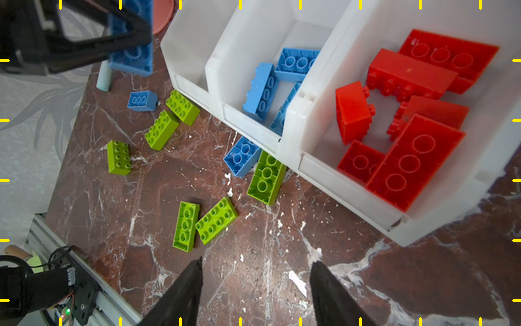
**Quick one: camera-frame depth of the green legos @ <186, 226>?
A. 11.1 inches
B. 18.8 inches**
A. 11.1 inches

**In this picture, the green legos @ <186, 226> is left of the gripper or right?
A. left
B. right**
A. left

